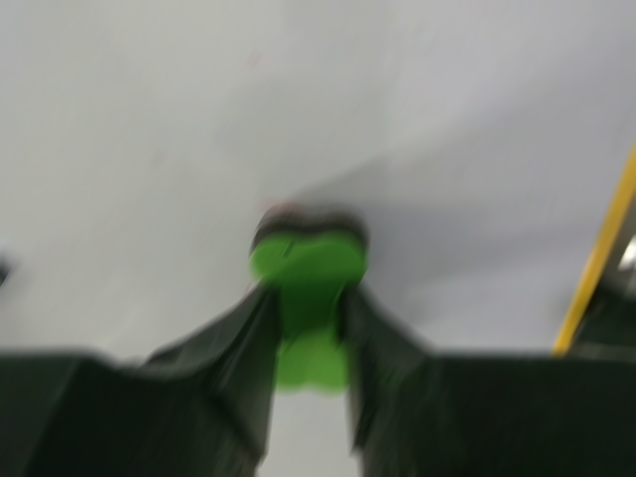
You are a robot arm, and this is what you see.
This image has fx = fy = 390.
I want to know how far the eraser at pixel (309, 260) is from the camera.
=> 11.7 centimetres.
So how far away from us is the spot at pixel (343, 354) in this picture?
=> 13.2 centimetres.
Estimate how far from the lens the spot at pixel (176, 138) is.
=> 13.7 centimetres.
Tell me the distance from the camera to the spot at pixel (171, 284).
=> 16.5 centimetres.
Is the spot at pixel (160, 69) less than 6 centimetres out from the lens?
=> Nope.
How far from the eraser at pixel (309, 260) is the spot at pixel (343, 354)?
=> 3.7 centimetres.
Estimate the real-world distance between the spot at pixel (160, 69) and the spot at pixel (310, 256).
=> 7.9 centimetres.
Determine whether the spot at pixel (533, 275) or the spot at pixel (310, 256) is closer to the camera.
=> The spot at pixel (310, 256).
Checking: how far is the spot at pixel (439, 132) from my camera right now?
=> 13.0 centimetres.
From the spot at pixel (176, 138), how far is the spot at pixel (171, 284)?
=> 6.3 centimetres.
